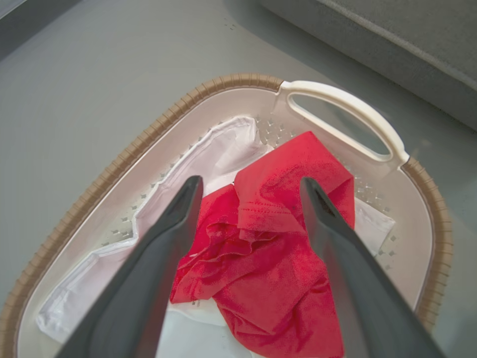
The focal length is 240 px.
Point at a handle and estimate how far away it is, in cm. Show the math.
Pixel: (315, 90)
Opposite edges: (287, 81), (409, 156)
Apparent span = √((409 - 287)² + (156 - 81)²) = 143 px
Actual span ≈ 11.5 cm
Distance from the camera = focal length · actual span / apparent span = 240 · 11.5 / 143 = 19.3 cm
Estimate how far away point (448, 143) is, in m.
0.358
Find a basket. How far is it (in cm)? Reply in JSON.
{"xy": [395, 185], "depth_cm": 20.3}
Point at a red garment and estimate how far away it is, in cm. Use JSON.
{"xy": [251, 266], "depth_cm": 21.4}
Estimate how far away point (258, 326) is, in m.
0.202
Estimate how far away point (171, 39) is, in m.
0.394
